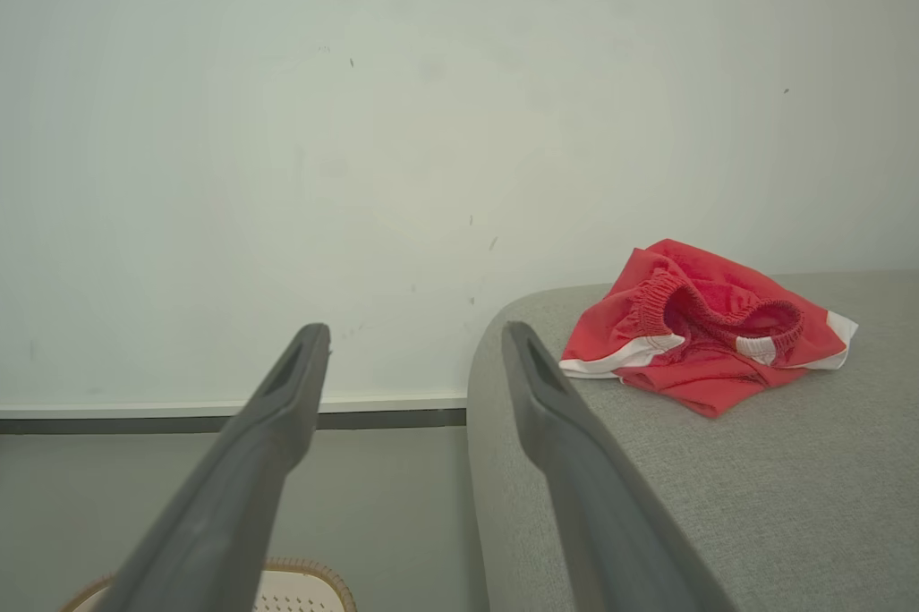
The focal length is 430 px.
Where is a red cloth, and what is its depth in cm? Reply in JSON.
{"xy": [699, 331], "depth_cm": 32.3}
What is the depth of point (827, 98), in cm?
54.0
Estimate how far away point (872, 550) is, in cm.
20.4
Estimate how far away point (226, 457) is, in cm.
7.4
